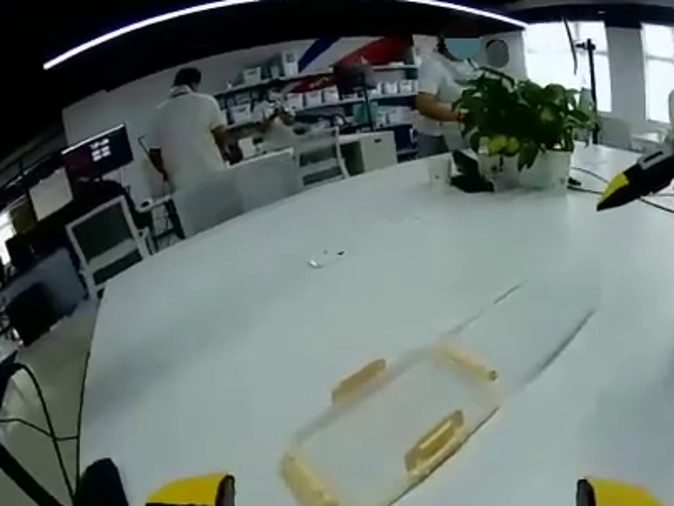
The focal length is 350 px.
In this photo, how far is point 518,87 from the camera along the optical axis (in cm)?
75.5

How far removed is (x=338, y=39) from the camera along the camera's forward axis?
18.458 feet

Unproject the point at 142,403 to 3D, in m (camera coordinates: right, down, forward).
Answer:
(-0.260, 0.173, 0.373)

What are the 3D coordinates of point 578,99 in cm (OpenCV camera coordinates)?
(57.0, -42.8, 68.0)

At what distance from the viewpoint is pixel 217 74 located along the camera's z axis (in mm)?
5266

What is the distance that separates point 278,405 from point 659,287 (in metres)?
0.52

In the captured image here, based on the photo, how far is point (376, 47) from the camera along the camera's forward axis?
19.009ft

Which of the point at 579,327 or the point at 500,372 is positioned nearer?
the point at 500,372

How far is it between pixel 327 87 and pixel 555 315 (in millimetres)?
6239

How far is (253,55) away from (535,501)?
6.61 meters

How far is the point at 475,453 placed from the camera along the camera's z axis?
222 millimetres

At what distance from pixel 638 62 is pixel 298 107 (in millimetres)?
5464

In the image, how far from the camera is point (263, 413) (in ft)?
1.04

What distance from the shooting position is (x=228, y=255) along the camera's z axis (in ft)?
2.58

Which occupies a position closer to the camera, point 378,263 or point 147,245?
point 378,263

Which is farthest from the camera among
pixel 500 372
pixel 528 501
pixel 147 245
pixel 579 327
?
pixel 147 245

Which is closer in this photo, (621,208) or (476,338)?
(476,338)

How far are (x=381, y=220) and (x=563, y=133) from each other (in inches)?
20.38

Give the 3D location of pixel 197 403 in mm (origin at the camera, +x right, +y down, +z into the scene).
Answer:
(-166, 159, 352)

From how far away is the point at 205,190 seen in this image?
1.12 m

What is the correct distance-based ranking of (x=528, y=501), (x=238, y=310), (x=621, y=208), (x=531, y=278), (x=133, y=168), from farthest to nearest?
(x=133, y=168), (x=621, y=208), (x=238, y=310), (x=531, y=278), (x=528, y=501)

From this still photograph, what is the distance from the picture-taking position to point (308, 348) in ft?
1.31

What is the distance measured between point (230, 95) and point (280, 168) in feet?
16.95
